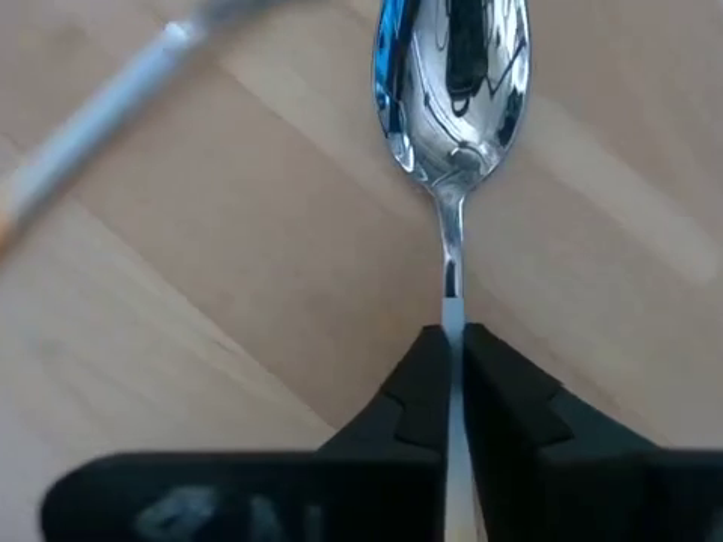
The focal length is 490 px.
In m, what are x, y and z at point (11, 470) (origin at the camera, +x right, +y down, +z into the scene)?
(-0.078, 0.045, 0.116)

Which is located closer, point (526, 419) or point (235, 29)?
point (526, 419)

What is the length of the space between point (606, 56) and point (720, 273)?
0.056 m

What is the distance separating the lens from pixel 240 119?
116mm

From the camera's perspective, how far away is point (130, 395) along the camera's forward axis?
4.49 inches

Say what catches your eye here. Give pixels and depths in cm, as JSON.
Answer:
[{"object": "spoon", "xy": [451, 76], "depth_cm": 10.7}]

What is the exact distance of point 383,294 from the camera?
110mm

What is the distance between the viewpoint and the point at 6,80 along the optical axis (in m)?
0.124

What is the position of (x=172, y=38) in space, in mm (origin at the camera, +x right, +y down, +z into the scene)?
(-44, -55, 118)

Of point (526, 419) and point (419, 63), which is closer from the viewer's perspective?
point (526, 419)

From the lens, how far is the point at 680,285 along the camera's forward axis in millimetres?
103

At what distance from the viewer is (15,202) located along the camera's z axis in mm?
120

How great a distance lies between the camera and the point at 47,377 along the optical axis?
11.6 cm

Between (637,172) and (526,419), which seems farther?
(637,172)

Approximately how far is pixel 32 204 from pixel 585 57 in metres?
0.134

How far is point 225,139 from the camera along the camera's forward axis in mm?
116

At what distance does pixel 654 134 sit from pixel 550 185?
0.089ft
